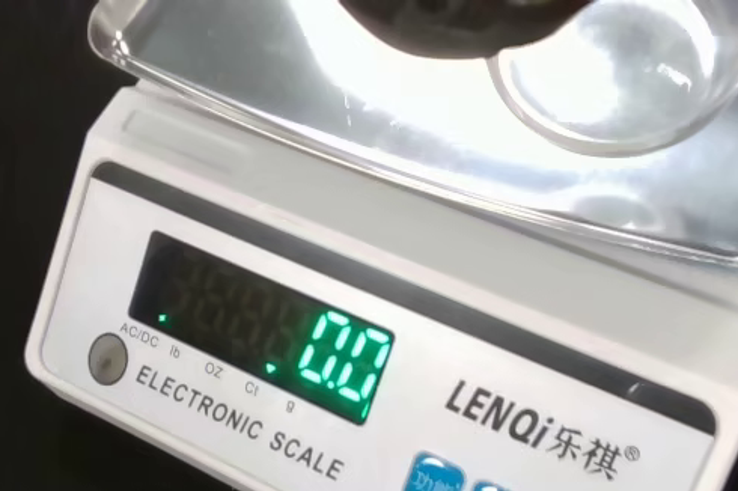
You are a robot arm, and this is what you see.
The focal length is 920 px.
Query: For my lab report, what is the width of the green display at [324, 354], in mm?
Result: approximately 25 mm
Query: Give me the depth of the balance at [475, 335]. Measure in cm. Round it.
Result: approximately 22 cm
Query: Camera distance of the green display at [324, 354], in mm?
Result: approximately 235 mm
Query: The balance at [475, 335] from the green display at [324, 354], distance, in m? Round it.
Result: approximately 0.04 m
